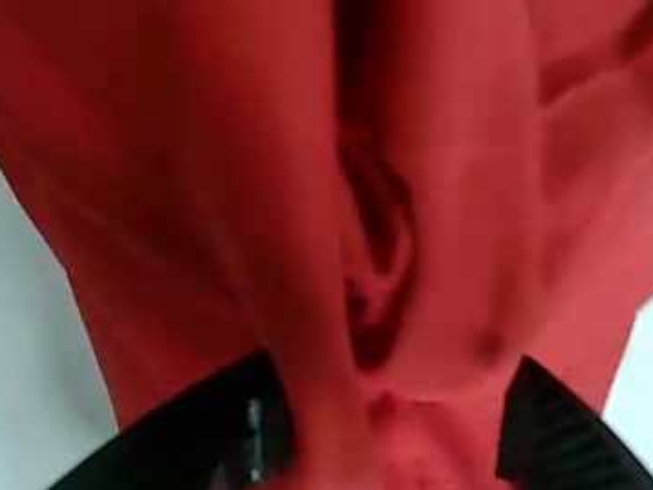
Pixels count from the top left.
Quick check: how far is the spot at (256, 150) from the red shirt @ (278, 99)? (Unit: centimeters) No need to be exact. Around 1 centimetre.
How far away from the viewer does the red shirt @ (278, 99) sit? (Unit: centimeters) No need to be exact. Around 14 centimetres.
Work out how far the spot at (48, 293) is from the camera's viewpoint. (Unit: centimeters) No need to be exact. Around 18 centimetres.
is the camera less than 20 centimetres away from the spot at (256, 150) Yes.
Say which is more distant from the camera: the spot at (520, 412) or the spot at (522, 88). The spot at (522, 88).
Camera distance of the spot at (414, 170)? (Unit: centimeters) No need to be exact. Around 15 centimetres.
